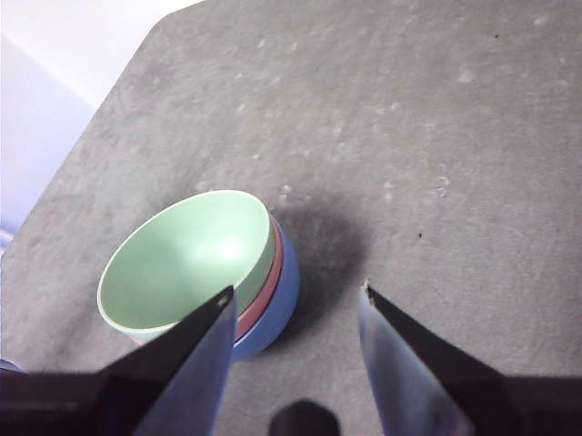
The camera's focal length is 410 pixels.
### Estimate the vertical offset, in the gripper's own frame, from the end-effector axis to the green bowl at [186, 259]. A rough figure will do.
11 cm down

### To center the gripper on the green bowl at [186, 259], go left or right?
Left

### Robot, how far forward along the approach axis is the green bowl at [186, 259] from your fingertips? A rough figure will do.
Approx. 24 cm

